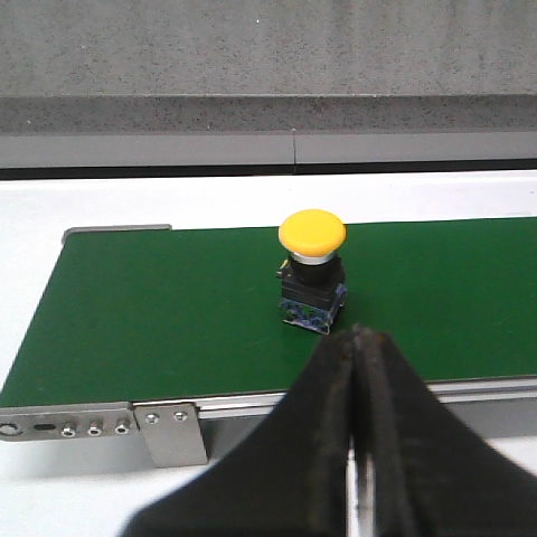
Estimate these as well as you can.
**Question:** Looking at the picture, what's the actual width of the yellow button? Measure in millimetres.
**Answer:** 38

**Question:** How much distance separates the camera from the yellow button? Measure in millimetres.
**Answer:** 317

